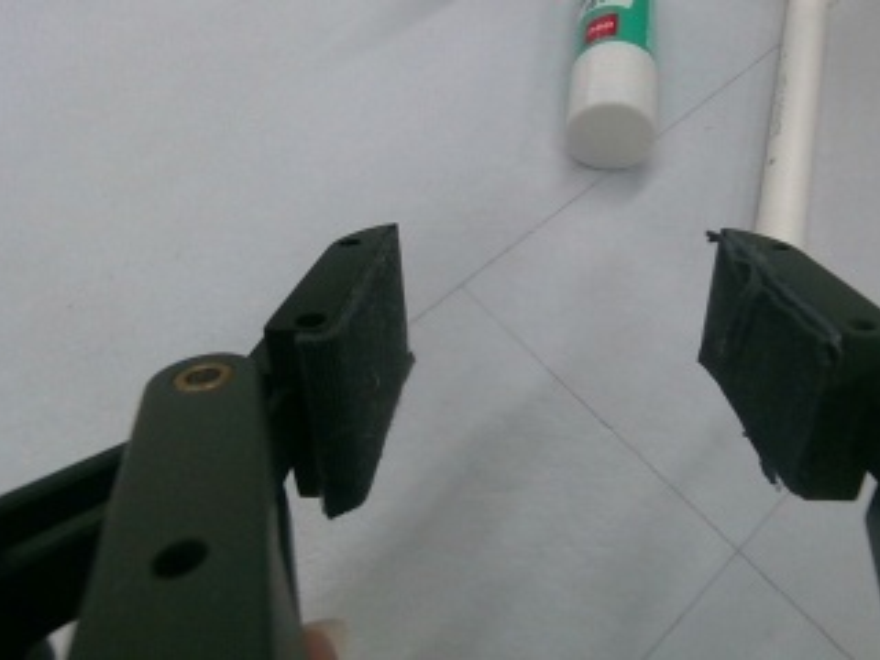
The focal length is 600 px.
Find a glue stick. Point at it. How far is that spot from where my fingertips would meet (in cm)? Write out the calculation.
Where the fingertips would meet: pixel (543, 304), depth ≈ 10.8 cm
Glue stick: pixel (614, 61), depth ≈ 16.6 cm
Forward = object depth - fingertip depth = 16.6 - 10.8 = 5.8 cm
Right of the fingertips ≈ 2.2 cm
Down from the fingertips ≈ -7.0 cm
Straight-line distance = √(forward² + right² + down²) = √(5.8² + 2.2² + (-7.0)²) = 9.4 cm
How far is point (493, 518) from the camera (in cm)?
13.1
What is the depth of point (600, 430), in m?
0.140
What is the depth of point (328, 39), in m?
0.212
